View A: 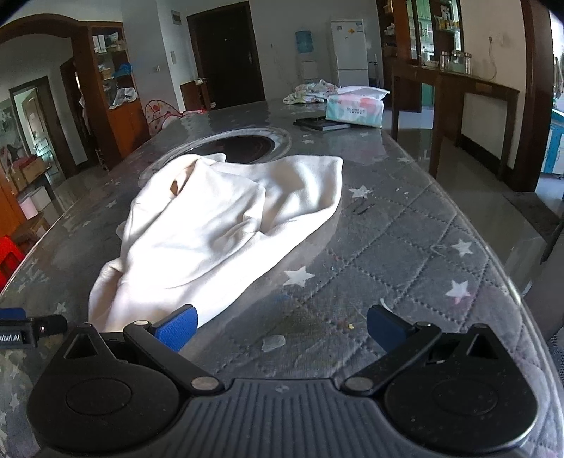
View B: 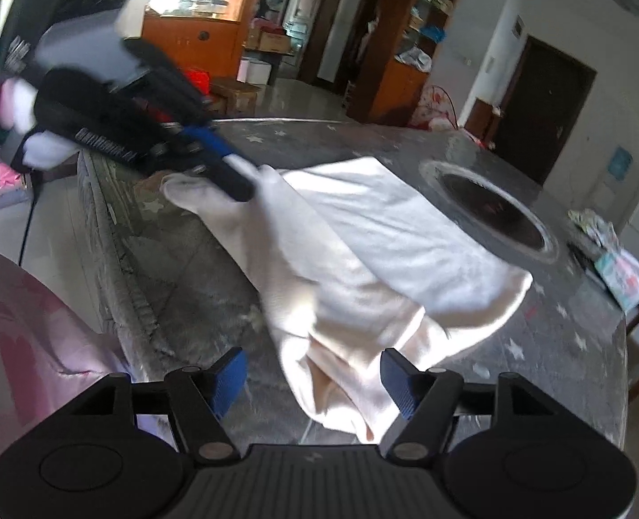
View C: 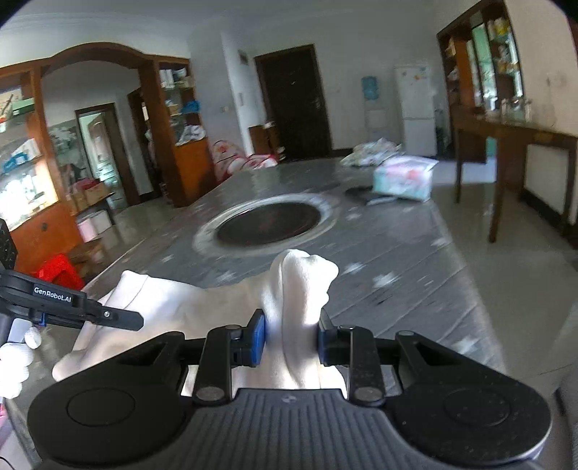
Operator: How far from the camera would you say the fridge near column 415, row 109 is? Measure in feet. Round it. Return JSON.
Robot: {"estimate_ft": 10}
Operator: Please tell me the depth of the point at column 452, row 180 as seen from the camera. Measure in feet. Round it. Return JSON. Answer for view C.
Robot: {"estimate_ft": 8}
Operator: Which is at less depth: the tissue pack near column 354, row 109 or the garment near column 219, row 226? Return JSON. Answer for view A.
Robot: {"estimate": "garment"}
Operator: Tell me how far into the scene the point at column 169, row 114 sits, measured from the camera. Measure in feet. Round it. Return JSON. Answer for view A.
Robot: {"estimate_ft": 10}
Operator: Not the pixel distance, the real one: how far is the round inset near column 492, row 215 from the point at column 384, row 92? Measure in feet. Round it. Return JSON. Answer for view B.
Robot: {"estimate_ft": 11}
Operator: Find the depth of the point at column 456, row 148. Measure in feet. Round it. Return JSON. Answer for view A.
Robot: {"estimate_ft": 7}
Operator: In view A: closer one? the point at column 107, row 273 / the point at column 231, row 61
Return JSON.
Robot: {"estimate": "point at column 107, row 273"}
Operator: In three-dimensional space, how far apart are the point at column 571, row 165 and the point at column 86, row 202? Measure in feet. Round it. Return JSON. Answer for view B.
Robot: {"estimate_ft": 15}
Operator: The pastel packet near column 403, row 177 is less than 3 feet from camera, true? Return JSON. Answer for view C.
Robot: {"estimate": true}
